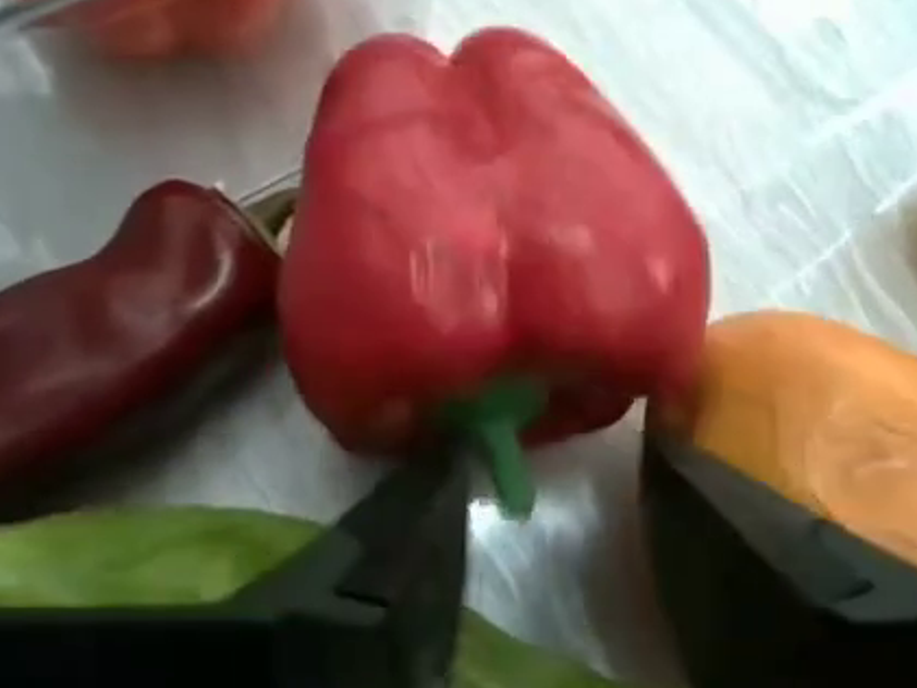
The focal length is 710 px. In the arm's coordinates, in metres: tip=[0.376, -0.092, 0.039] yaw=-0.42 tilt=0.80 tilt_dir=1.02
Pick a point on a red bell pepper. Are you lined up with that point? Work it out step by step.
Red bell pepper: pixel (491, 251)
Where the gripper would land if lowered vertically: (500, 520)
Offset right in the image ≈ -0.012 m
Offset up in the image ≈ 0.023 m
Image right, in the arm's axes = (cos(yaw), sin(yaw)) = (cos(-0.42), sin(-0.42)) = (0.913, -0.408)
Image up, in the arm's axes = (-sin(yaw), cos(yaw)) = (0.408, 0.913)
Move = offset right × image right + offset up × image up = -0.012 × (0.913, -0.408) + 0.023 × (0.408, 0.913) = (-0.002, 0.026) m
Target = tip + move = (0.376, -0.092) + (-0.002, 0.026) = (0.374, -0.066) m
Length of the move = √((-0.002)² + 0.026²) = 0.026 m
Lined up (within 0.02 m)? 0.026 ≥ 0.02, so no
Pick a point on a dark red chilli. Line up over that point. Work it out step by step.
Dark red chilli: pixel (11, 390)
Where the gripper would land if lowered vertically: (500, 520)
Offset right in the image ≈ -0.086 m
Offset up in the image ≈ 0.011 m
Image right, in the arm's axes = (cos(yaw), sin(yaw)) = (cos(-0.42), sin(-0.42)) = (0.913, -0.408)
Image up, in the arm's axes = (-sin(yaw), cos(yaw)) = (0.408, 0.913)
Move = offset right × image right + offset up × image up = -0.086 × (0.913, -0.408) + 0.011 × (0.408, 0.913) = (-0.074, 0.045) m
Target = tip + move = (0.376, -0.092) + (-0.074, 0.045) = (0.302, -0.047) m
Length of the move = √((-0.074)² + 0.045²) = 0.087 m
Lined up already (within 0.02 m)? 0.087 ≥ 0.02, so no
